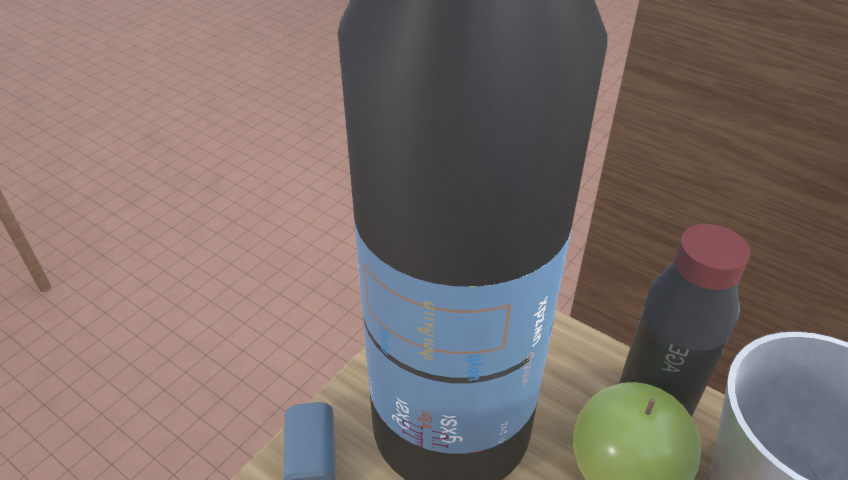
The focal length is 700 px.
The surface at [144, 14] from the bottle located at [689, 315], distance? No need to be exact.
Around 10 feet.

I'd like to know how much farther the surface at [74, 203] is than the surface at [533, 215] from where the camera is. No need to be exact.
The surface at [74, 203] sits 6 feet further back.

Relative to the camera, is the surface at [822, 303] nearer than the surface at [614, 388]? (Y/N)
N

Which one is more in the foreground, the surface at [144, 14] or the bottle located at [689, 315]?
It's the bottle located at [689, 315].

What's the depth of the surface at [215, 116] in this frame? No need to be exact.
8 feet or so.

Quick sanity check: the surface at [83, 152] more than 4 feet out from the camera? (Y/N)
Y

